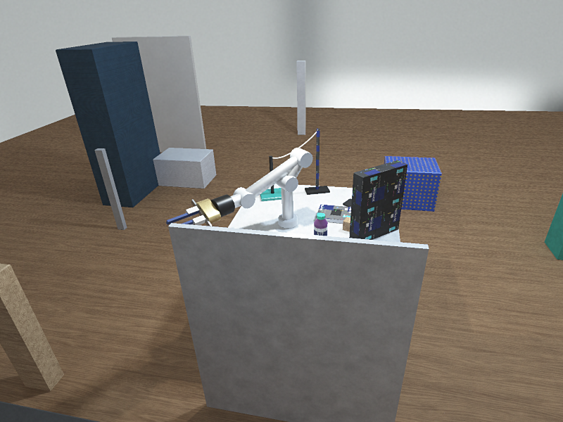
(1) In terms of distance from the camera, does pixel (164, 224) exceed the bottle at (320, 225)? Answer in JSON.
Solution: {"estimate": true}
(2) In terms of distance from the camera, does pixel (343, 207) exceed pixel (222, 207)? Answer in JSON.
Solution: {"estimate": true}
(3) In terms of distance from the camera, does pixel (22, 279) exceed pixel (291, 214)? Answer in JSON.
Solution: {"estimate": true}
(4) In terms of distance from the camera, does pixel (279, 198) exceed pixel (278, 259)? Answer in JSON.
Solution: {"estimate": true}
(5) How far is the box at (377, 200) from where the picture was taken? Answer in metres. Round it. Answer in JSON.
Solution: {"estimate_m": 1.4}
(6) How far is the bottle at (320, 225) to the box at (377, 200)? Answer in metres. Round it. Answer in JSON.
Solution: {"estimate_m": 0.2}
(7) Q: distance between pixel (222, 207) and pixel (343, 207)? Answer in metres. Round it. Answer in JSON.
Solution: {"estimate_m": 0.6}
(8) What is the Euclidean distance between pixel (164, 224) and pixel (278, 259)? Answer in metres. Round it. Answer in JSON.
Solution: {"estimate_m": 1.9}
